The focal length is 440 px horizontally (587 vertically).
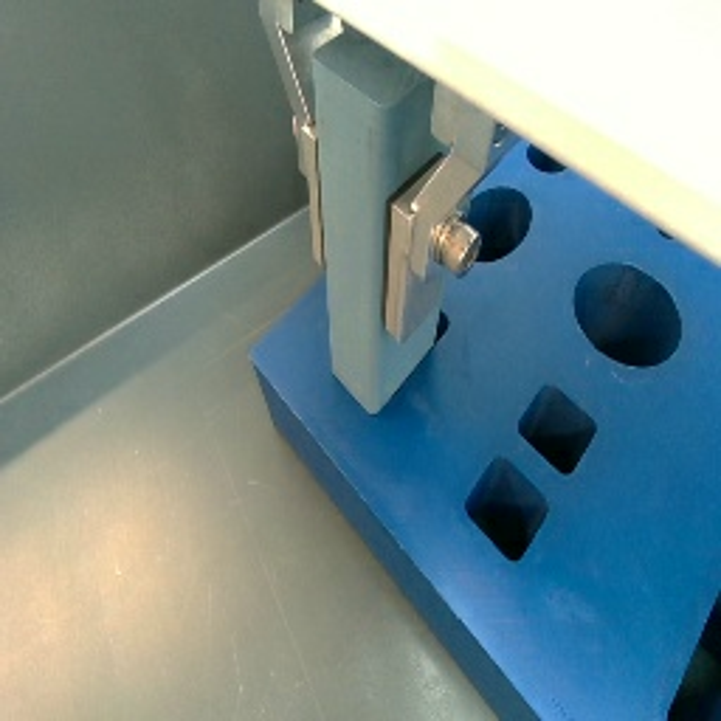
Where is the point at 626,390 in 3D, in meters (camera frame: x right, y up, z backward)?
(0.107, -0.009, -0.170)

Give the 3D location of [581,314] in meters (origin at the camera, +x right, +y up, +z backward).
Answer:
(0.111, 0.017, -0.211)

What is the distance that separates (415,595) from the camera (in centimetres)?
17.3

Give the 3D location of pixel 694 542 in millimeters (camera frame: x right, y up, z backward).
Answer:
(114, -45, -145)

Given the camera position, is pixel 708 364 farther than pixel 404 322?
Yes

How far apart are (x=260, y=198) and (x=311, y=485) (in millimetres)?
146

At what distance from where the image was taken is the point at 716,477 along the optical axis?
0.504 feet

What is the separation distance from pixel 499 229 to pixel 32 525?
0.27 meters

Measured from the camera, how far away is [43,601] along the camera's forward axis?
20.0 centimetres

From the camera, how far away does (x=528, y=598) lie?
0.14 meters

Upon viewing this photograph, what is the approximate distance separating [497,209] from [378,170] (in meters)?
0.14

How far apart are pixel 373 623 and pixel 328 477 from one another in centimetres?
5.0

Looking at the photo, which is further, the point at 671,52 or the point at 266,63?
the point at 266,63

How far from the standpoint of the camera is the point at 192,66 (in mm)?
235

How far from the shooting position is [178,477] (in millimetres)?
222

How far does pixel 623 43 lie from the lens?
0.06 metres

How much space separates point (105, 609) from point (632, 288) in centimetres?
26.4

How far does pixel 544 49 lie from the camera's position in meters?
0.07

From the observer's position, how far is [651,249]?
0.654ft

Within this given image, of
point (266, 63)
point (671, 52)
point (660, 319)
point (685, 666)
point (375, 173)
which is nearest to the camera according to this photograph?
point (671, 52)

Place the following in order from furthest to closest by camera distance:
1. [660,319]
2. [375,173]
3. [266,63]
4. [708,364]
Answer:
[266,63]
[660,319]
[708,364]
[375,173]

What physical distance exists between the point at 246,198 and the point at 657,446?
0.774 feet
